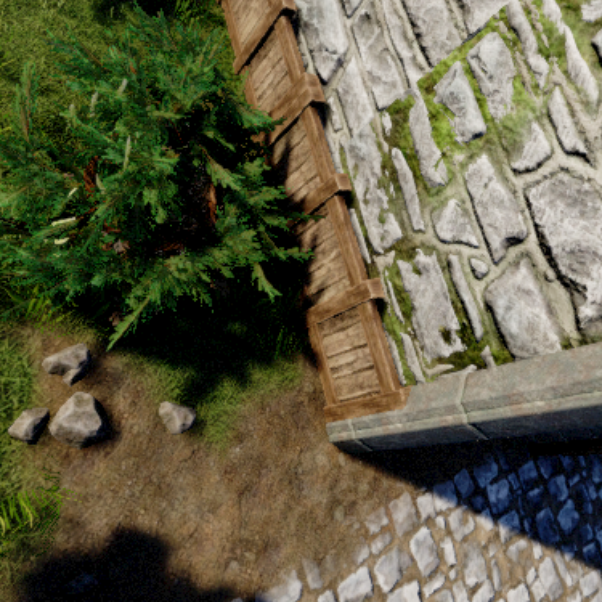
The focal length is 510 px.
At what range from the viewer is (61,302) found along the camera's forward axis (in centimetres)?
426

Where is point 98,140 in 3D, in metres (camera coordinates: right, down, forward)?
(-1.36, -1.12, 3.56)

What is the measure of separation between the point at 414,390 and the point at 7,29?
15.5ft

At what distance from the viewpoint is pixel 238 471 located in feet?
15.2

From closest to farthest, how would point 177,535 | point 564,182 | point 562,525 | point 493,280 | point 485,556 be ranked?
point 564,182 → point 493,280 → point 177,535 → point 485,556 → point 562,525

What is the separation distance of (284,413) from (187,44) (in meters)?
3.34

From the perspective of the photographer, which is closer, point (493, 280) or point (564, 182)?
point (564, 182)

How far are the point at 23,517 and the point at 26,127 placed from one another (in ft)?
8.62

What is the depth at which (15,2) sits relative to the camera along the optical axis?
15.3 feet

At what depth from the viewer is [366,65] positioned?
4.29 metres

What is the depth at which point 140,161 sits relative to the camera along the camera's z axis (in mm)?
3624

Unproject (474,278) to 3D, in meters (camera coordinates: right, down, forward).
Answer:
(1.29, -0.18, 3.68)

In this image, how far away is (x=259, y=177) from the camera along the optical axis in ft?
14.7

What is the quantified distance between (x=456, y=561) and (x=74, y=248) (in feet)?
15.4

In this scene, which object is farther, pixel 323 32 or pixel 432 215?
pixel 323 32

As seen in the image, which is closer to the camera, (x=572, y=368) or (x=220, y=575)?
(x=572, y=368)

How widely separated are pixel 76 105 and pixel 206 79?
4.77ft

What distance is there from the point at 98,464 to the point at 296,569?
72.7 inches

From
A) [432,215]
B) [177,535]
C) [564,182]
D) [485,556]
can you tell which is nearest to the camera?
[564,182]

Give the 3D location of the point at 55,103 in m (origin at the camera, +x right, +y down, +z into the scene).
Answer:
(-1.97, -1.63, 4.23)

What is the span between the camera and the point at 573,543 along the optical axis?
254 inches

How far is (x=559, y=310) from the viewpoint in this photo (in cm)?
317

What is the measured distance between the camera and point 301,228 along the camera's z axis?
17.0 feet
